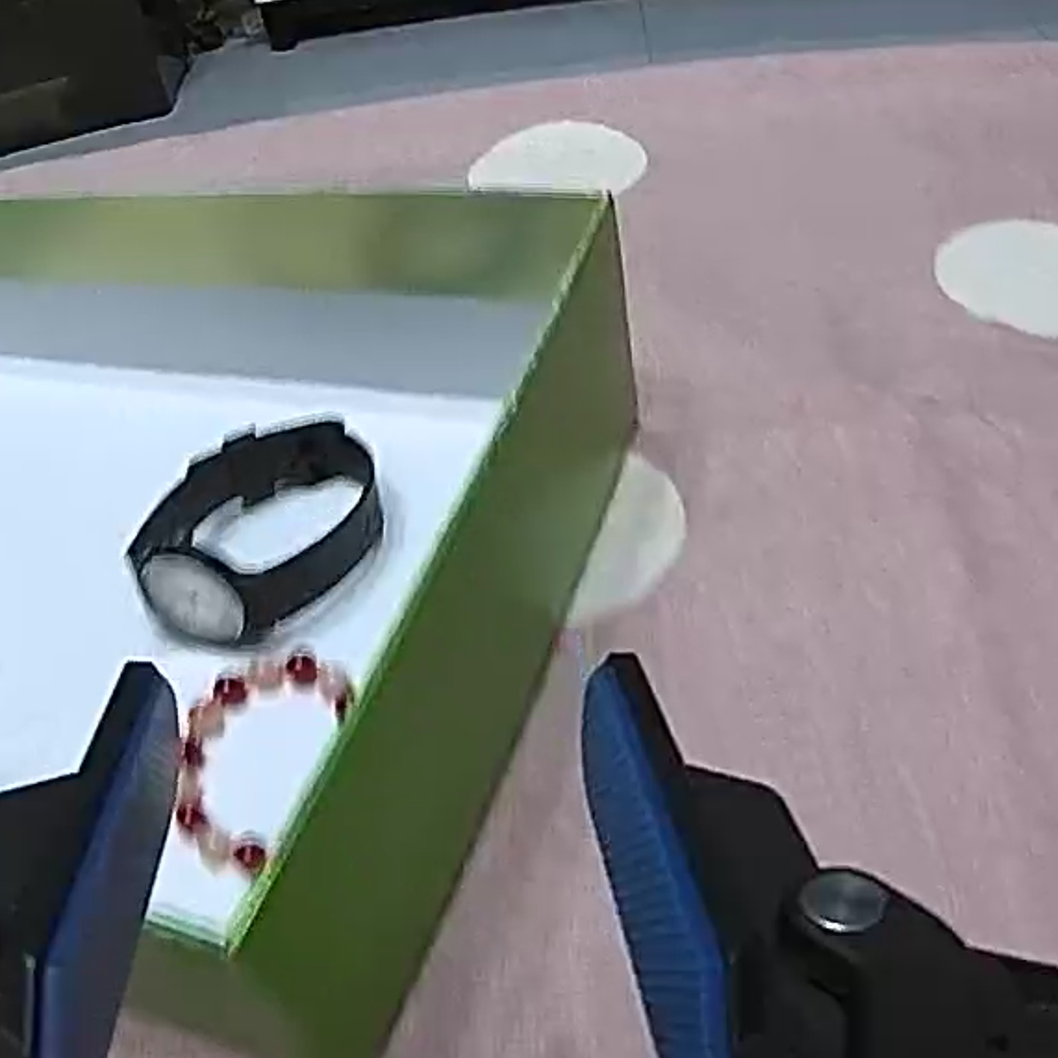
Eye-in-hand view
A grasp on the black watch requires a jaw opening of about 0.075 m.
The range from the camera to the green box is 0.162 m.
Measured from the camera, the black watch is 0.277 m away.
